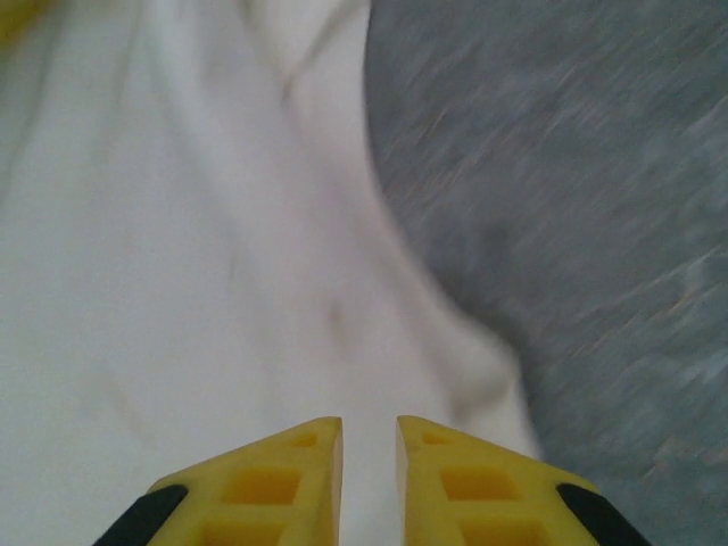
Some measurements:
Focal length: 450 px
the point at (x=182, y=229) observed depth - 175 millimeters
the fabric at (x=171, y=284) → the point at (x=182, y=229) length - 23 millimeters
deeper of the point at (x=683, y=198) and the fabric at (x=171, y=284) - The fabric at (x=171, y=284)
